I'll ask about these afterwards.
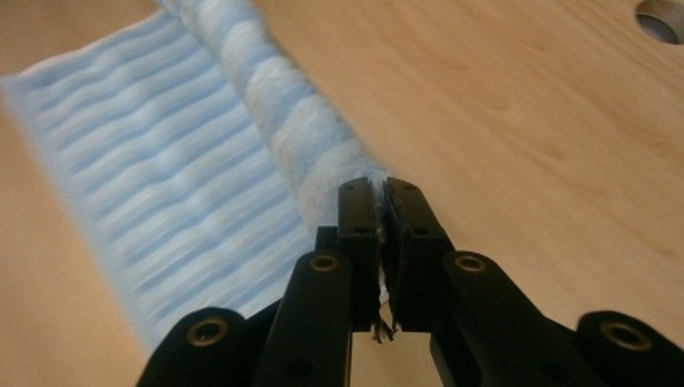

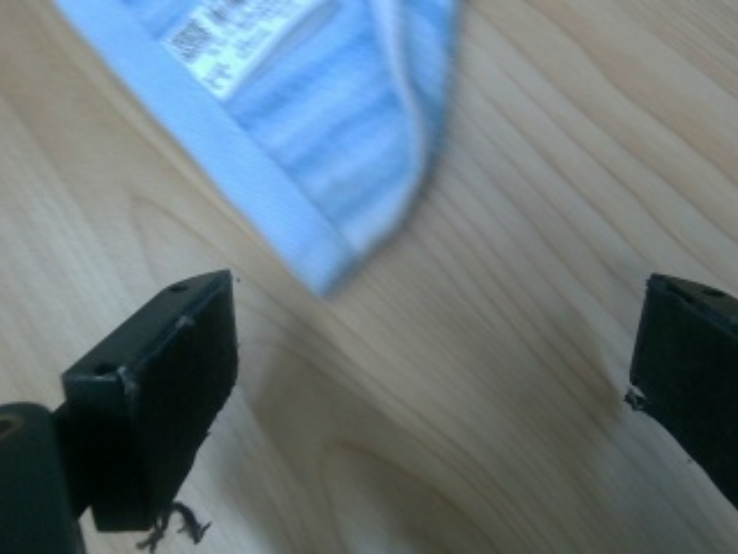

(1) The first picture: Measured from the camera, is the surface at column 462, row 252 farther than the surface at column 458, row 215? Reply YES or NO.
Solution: NO
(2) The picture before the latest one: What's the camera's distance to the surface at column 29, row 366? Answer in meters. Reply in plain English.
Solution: The surface at column 29, row 366 sits about 0.185 m away.
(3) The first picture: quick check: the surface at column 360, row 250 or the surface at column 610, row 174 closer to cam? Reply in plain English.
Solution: Pretty sure it's the surface at column 360, row 250.
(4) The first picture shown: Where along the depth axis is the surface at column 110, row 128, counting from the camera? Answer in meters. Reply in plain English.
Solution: Looks like 0.235 m.
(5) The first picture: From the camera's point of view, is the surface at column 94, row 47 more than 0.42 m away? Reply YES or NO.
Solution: NO
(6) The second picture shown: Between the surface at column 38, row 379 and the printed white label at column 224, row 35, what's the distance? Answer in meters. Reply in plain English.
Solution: About 0.097 m, straight-line.
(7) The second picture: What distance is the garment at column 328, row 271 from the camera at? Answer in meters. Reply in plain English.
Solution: The depth is 0.118 m.
